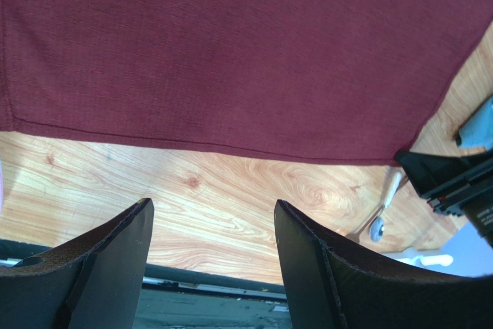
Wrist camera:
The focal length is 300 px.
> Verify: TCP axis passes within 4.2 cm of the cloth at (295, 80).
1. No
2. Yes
1
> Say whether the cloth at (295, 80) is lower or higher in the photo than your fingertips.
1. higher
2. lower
1
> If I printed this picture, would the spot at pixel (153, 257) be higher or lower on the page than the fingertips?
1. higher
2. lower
2
